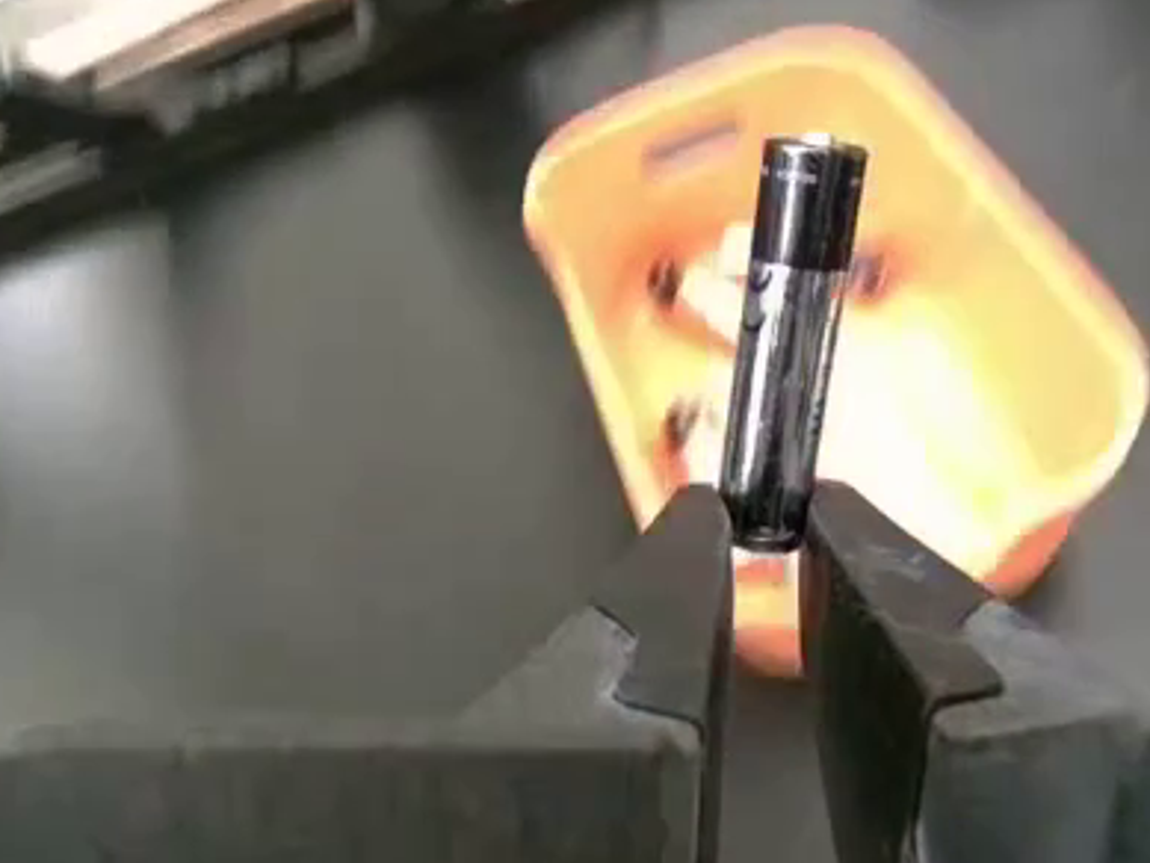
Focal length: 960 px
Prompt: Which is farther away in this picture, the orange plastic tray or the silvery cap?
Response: The orange plastic tray

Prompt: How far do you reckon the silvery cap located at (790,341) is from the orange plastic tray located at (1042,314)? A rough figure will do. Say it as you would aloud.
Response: Fourteen centimetres

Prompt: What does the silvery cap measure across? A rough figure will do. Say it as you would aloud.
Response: One centimetre

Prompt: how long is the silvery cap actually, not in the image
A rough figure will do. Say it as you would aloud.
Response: Five centimetres

